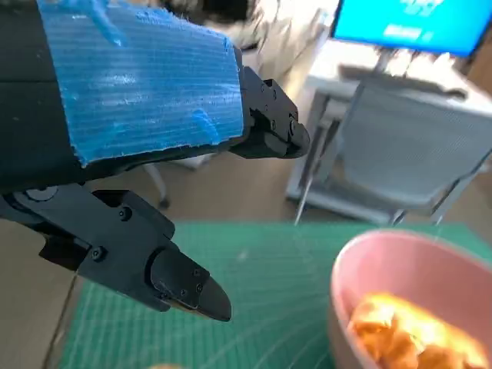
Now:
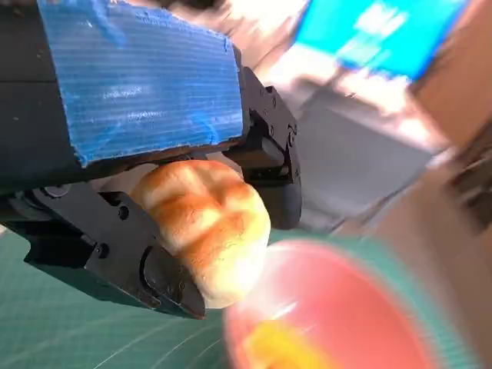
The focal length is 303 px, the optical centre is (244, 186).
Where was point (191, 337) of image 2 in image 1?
[289, 335]
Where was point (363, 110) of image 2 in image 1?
[419, 89]
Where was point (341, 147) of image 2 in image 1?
[400, 130]
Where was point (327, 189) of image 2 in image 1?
[389, 177]
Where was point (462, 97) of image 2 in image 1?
out of view
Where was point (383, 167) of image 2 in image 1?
[451, 146]
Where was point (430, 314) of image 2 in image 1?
out of view
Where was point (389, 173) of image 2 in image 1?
[459, 151]
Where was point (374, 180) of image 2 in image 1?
[442, 161]
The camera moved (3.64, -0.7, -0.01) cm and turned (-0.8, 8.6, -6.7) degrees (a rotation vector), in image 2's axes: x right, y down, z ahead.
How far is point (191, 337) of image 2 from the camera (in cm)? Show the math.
In image 1: (289, 335)
Lens distortion: small
Corrected for the turn = (289, 335) rotated by (0.8, -8.6, 6.7) degrees = (226, 330)
Disparity in x = 226 - 191 = 35 px
Pixels from centre = 226 - 244 = -18 px
Depth = (focal length * move right - pixels from centre * move ahead) / disparity = (303 * 3.64 - (-18) * (-0.01)) / 35 = (1102.92 - 0.18) / 35 = 1102.74 / 35 = 31.5 cm
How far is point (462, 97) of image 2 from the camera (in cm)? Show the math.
In image 1: out of view, so can't triangulate
Depth by eye ≈ 308.5 cm
